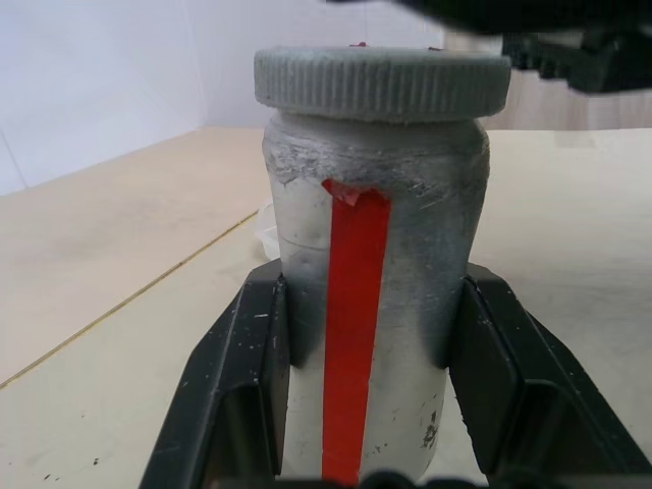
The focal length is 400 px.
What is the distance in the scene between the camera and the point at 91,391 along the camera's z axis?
8.09 inches

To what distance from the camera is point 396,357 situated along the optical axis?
0.077m

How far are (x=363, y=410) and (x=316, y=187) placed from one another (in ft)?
0.158

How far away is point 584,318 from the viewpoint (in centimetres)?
22.0

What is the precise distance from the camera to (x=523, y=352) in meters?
0.064

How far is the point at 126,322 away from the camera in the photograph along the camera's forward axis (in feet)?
0.844

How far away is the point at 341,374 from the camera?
0.079 metres

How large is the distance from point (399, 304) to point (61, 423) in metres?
0.198

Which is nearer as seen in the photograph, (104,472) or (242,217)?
(104,472)

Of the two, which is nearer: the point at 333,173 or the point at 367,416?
the point at 333,173

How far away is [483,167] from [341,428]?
0.199ft

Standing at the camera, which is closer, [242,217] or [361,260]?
[361,260]

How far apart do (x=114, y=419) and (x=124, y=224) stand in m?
0.261

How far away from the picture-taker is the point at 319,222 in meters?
0.068

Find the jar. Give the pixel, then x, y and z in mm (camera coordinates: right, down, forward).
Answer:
(369, 306), at (7, 11, 72)

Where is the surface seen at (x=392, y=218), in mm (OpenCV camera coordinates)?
(10, -4, 65)

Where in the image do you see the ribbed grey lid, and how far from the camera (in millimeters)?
(382, 80), 58 millimeters

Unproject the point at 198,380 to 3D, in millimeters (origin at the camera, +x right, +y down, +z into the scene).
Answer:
(-20, 21, 62)

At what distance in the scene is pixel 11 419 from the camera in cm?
19.4
